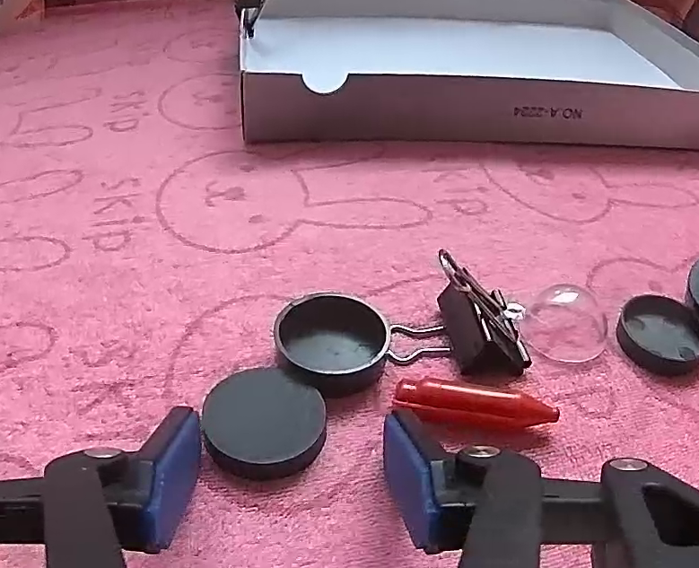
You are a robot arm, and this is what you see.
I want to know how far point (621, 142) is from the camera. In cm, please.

Around 32.8 cm

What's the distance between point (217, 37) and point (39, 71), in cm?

Around 12.8 cm

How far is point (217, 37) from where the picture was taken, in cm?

Around 44.9 cm

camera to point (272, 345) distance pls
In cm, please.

Around 20.7 cm

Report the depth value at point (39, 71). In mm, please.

Around 400 mm

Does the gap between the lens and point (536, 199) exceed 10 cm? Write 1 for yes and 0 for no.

1

